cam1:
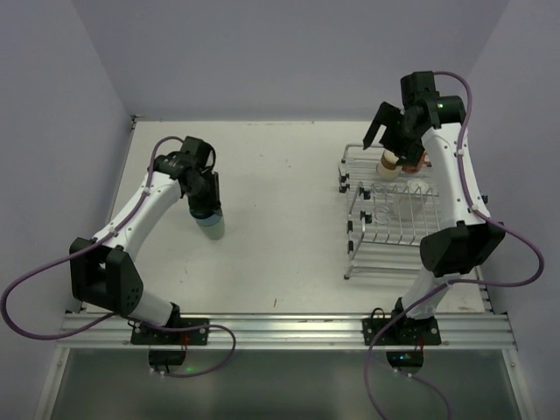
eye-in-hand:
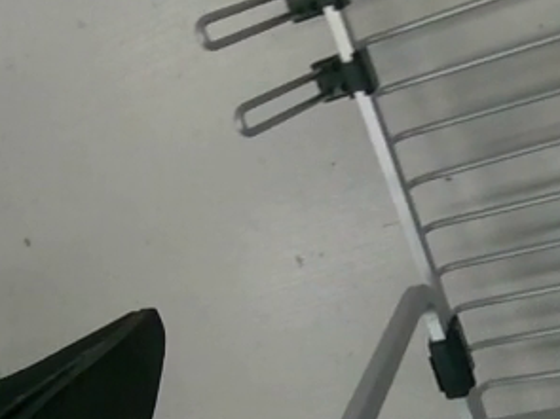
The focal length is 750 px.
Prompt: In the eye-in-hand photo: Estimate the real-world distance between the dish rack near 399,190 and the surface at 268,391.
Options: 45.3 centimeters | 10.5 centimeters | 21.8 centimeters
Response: 21.8 centimeters

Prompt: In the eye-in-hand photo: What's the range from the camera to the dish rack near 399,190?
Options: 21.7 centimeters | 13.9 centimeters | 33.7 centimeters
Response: 33.7 centimeters

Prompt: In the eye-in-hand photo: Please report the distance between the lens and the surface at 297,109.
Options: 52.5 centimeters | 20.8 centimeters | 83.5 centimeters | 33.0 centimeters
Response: 33.0 centimeters

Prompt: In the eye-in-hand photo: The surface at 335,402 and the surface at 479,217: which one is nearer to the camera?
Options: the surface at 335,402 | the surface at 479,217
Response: the surface at 479,217

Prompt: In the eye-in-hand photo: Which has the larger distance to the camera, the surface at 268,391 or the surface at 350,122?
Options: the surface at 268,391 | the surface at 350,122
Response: the surface at 268,391

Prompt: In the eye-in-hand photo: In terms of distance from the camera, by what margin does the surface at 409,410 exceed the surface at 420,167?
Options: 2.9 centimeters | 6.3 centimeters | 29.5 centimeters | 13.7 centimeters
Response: 6.3 centimeters

